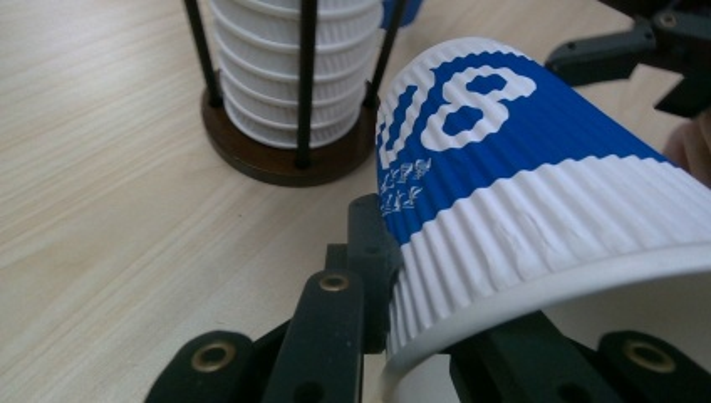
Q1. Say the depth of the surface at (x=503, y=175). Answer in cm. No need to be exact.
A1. 7 cm

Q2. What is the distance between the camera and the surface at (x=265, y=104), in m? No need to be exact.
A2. 0.17 m

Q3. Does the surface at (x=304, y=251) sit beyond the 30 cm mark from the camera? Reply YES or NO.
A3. NO

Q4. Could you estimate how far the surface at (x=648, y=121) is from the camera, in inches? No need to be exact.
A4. 12 in

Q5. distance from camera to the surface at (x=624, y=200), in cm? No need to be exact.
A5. 6 cm

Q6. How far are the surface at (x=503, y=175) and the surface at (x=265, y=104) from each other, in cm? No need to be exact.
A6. 13 cm

